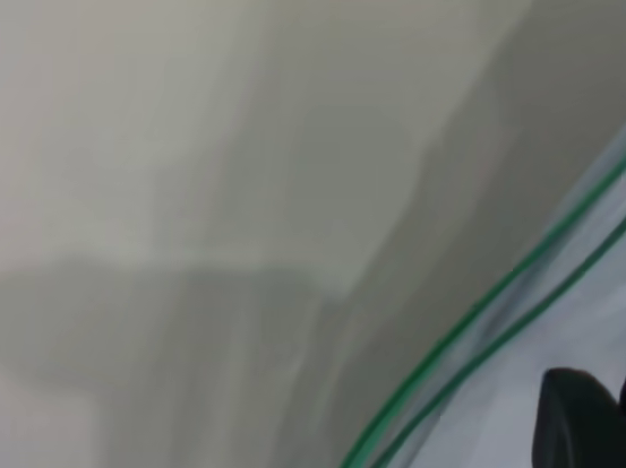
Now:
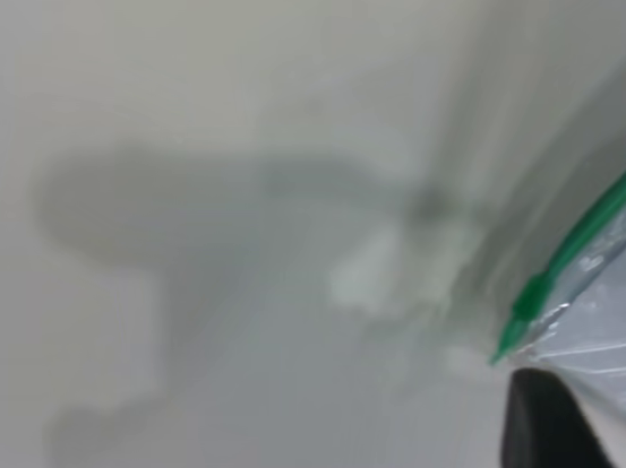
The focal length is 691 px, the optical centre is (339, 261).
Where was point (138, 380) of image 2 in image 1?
out of view
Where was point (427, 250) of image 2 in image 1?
[203, 391]
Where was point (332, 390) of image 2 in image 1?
out of view
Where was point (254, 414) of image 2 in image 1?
out of view
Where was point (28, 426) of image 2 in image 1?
out of view
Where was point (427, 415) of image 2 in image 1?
out of view
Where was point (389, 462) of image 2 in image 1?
out of view
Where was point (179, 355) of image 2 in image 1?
out of view
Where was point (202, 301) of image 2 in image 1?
out of view
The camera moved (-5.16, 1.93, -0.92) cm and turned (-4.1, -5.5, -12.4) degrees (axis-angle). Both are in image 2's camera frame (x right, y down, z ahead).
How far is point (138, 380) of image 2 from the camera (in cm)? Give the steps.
Same point in image 1: out of view, so can't triangulate
Estimated depth ≈ 20.0 cm
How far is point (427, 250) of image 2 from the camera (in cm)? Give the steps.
Same point in image 1: (203, 391)
Lens distortion: small
Without the rotation = (203, 391) rotated by (4.1, 5.5, 12.4) degrees = (253, 315)
Parallax in x = 253 - 427 = -174 px
Pixels from centre = 253 - 339 = -86 px
Depth = (focal length · move right - pixels from centre · move ahead) / parallax = (691 · (-5.16) - (-86) · (-0.92)) / (-174) = (-3565.56 - 79.12) / (-174) = -3644.68 / (-174) = 20.9 cm
